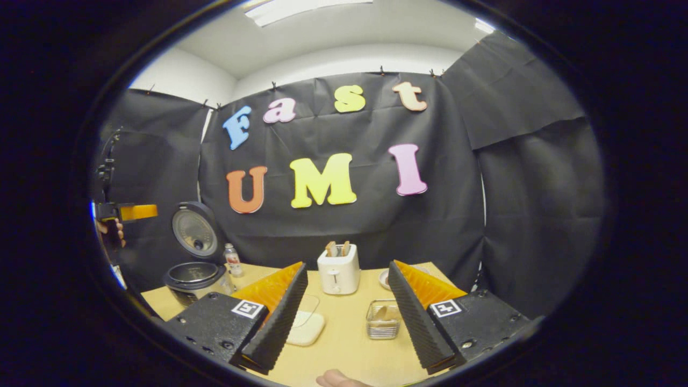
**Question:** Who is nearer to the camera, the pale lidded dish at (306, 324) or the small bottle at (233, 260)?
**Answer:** pale lidded dish

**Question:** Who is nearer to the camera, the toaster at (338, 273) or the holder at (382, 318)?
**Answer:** holder

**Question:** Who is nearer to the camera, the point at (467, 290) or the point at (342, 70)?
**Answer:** point at (467, 290)

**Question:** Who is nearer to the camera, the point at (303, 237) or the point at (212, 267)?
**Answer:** point at (212, 267)

